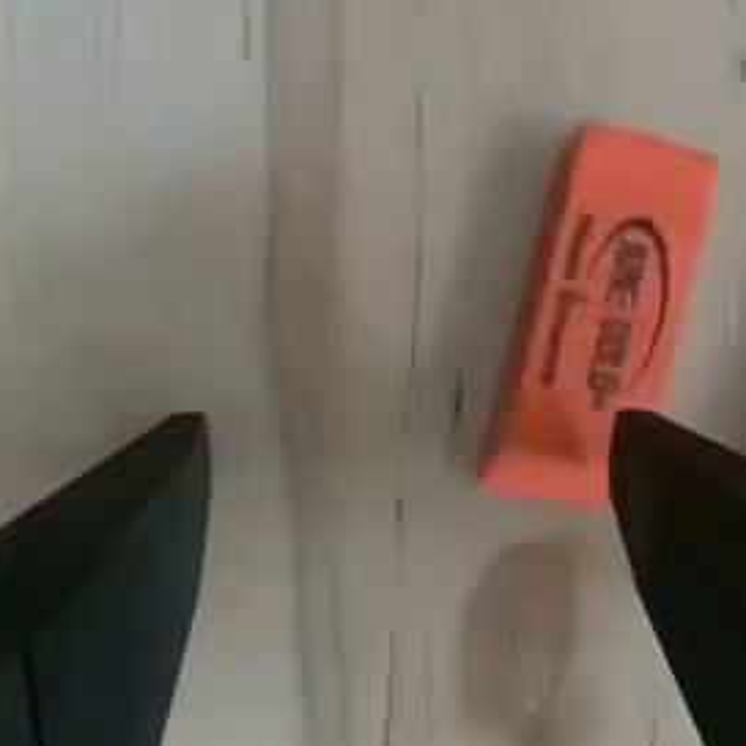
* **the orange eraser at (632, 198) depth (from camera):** 11 centimeters
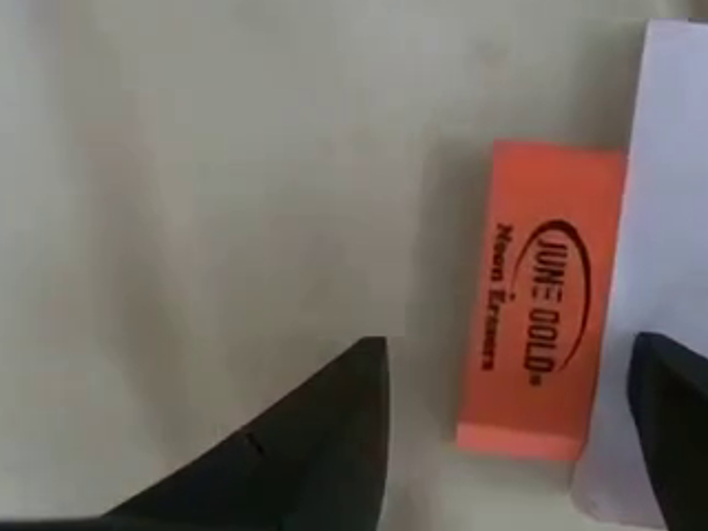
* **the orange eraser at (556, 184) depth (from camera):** 9 centimeters
